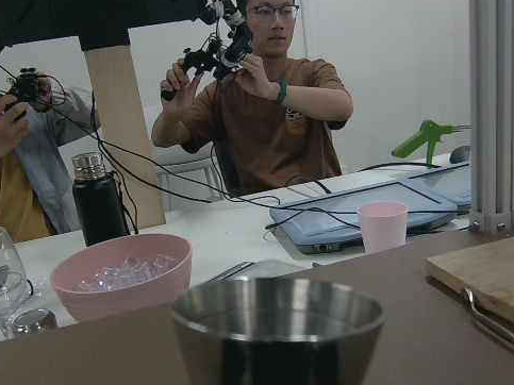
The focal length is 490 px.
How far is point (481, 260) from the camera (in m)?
0.481
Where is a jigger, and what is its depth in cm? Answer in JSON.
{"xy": [276, 350], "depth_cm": 17.8}
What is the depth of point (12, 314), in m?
0.573
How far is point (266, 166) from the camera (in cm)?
162.8
